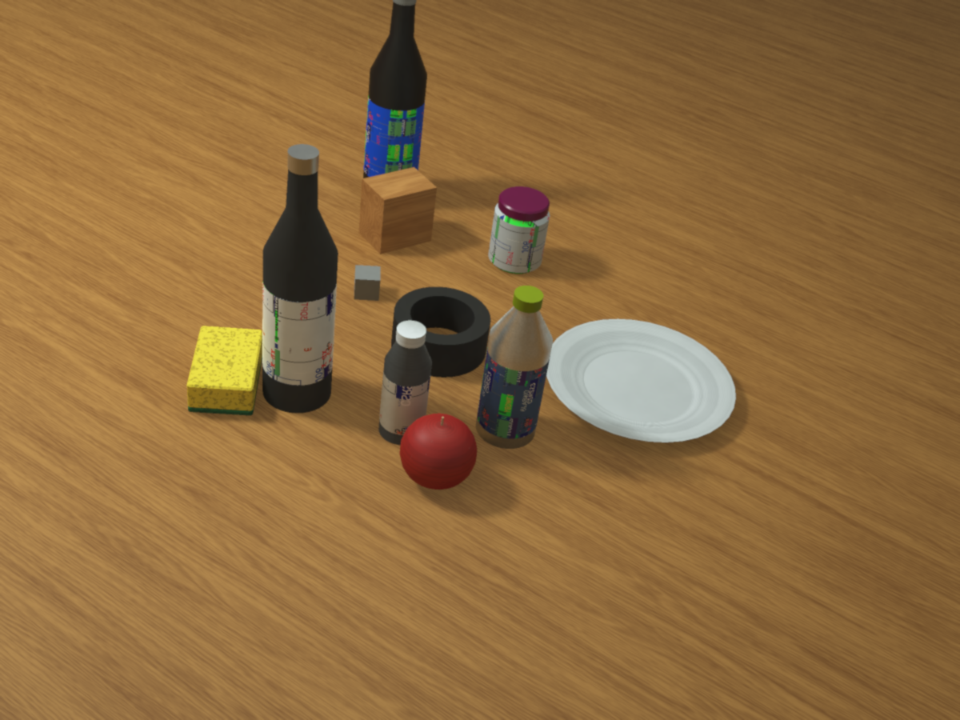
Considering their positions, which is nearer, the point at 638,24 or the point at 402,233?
the point at 402,233

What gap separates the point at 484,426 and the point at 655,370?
256 mm

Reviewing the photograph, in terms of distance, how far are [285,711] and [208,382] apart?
1.296 feet

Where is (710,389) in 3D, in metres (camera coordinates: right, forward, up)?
(0.271, 1.388, -0.034)

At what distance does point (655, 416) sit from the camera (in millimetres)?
1348

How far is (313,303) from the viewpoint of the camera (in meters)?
1.200

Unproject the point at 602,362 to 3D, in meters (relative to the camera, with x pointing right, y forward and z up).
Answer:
(0.148, 1.415, -0.003)

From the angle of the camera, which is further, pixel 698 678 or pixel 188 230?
pixel 188 230

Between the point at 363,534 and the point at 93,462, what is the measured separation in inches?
11.33

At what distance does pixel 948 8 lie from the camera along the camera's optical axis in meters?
2.548

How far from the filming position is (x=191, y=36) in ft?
6.553

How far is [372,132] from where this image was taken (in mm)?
1580

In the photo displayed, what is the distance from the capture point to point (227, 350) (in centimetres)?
129.6

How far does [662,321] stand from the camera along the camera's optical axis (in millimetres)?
1504

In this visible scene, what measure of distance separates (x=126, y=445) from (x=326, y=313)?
248mm

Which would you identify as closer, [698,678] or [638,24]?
[698,678]

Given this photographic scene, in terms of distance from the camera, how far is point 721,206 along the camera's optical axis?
1.753 m
